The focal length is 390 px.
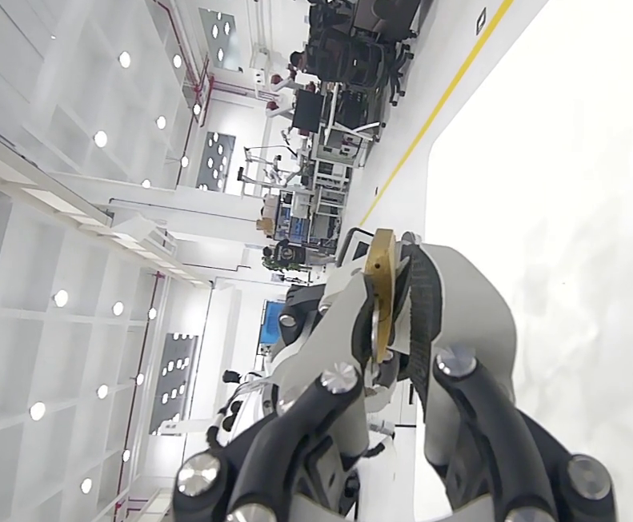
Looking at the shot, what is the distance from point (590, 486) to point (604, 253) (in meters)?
0.228

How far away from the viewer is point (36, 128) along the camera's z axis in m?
3.661

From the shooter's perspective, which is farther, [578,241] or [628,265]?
[578,241]

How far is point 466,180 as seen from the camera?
1.562ft

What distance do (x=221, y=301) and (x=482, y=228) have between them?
6396 mm

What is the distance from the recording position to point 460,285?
0.325 ft

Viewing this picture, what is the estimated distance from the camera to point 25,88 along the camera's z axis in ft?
11.663

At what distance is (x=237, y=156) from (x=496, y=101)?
258.58 inches

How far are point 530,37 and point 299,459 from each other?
1.477ft

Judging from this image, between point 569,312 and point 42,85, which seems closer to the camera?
point 569,312

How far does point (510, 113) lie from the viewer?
38.1 cm

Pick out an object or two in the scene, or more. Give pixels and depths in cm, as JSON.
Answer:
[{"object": "lock", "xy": [381, 285], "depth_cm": 12.8}]

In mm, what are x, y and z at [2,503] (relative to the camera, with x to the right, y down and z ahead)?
(-2988, 2290, 3715)

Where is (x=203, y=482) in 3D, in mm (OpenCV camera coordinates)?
(-20, 40, 70)

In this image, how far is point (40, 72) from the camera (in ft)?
12.103

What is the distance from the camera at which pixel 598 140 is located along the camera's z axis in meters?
0.247

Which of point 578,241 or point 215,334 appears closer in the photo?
point 578,241

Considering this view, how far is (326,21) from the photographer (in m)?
3.833
